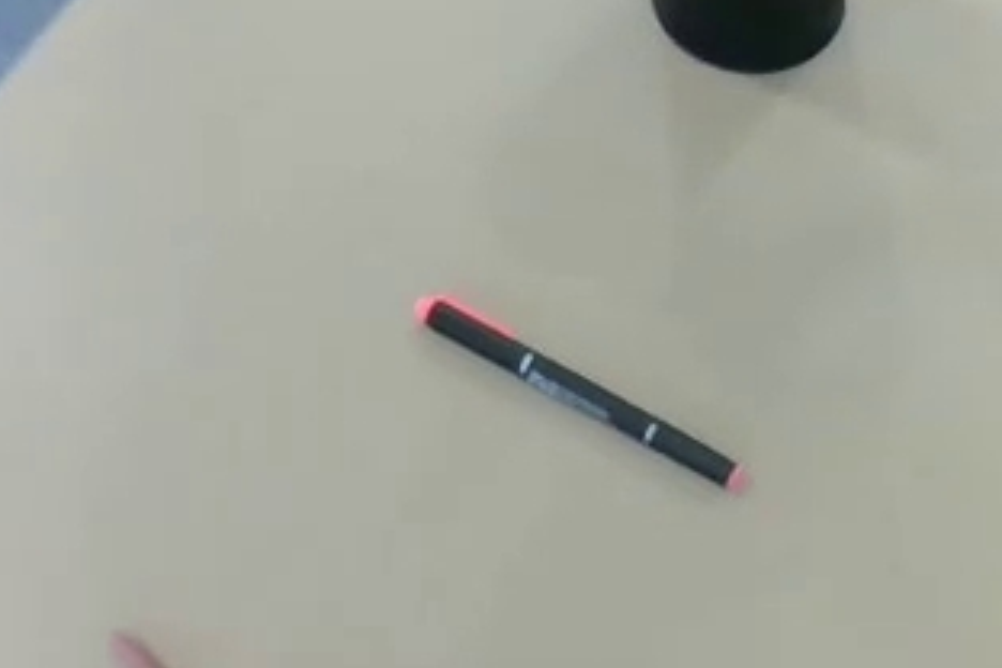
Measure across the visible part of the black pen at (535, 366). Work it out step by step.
Real size ≈ 13.8 cm
Edges: (422, 302), (746, 486)
Size in the image = √((746 − 422)² + (486 − 302)²) = 373 px
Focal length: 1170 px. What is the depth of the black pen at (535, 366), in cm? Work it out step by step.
Depth = focal length × real size ÷ size in the image = 1170 × 13.8 ÷ 373 = 43.3 cm
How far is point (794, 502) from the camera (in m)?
0.42
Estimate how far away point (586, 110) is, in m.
0.46
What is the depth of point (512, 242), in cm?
44.6
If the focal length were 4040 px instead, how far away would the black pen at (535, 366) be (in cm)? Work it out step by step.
Depth = focal length × real size ÷ size in the image = 4040 × 13.8 ÷ 373 = 149.5 cm
